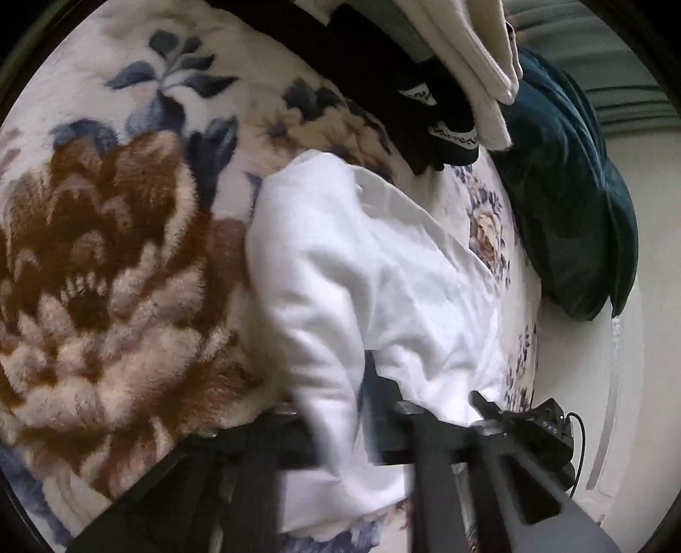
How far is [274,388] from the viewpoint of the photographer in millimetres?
112

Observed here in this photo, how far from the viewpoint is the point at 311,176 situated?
0.110 m

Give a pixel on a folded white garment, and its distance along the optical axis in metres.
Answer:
[383, 264], 0.130 metres

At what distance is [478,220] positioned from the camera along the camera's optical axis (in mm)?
314

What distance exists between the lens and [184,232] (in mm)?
89

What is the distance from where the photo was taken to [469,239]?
286 mm

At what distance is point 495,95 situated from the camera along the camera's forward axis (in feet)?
0.453

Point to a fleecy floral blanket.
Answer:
(107, 255)

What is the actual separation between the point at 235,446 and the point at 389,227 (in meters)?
0.133

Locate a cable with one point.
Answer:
(583, 441)

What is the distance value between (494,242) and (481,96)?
0.819 ft

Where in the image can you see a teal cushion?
(575, 192)

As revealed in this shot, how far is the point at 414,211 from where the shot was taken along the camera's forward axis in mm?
156

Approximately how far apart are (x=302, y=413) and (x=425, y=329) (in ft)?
0.305

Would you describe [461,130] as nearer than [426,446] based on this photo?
No

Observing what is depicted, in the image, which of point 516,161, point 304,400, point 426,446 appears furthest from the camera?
point 516,161

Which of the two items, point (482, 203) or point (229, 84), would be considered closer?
point (229, 84)

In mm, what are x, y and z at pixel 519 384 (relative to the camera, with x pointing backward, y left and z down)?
(-476, -412, 238)

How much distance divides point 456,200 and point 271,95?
9.19 inches

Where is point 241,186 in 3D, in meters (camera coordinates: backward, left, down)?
(-0.107, 0.046, -0.043)

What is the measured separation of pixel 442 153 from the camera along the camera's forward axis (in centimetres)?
20.7
